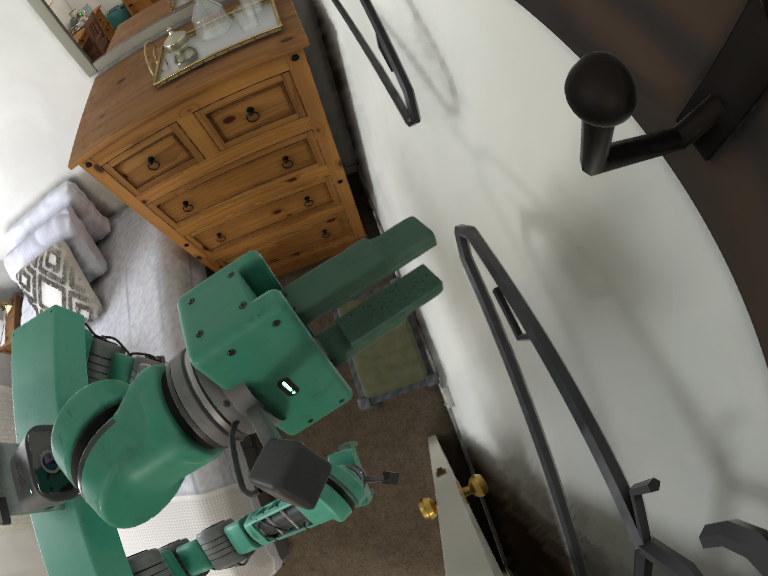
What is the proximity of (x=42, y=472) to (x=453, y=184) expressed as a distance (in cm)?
54.2

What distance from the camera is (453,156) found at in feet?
1.205

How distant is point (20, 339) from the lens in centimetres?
45.2

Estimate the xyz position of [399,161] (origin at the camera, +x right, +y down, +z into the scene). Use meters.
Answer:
(0.031, -0.250, 0.697)

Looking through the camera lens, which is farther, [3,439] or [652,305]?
[3,439]

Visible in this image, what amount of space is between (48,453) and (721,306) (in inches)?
19.83

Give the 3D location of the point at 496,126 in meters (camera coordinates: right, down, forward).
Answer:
(0.082, -0.118, 0.243)

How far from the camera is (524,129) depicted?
20.6 centimetres

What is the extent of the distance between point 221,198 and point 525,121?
50.92 inches

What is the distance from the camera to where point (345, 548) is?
1.490 metres

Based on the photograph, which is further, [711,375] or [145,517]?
[145,517]

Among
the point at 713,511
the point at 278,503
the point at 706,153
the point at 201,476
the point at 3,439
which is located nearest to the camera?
the point at 706,153

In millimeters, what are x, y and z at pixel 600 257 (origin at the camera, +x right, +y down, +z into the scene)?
(119, -17, 178)

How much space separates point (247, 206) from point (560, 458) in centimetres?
135.7

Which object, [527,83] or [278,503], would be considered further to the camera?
[278,503]

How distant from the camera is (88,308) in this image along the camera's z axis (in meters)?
1.341

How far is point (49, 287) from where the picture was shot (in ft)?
4.057

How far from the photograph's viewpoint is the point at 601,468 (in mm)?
128

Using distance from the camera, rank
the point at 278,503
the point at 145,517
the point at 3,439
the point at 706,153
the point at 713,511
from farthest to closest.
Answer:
the point at 3,439 > the point at 278,503 > the point at 145,517 > the point at 713,511 > the point at 706,153

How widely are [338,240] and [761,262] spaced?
6.056 feet

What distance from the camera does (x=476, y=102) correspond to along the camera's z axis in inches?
10.10

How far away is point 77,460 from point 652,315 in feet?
1.033

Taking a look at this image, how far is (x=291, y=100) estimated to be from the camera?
98.0 centimetres
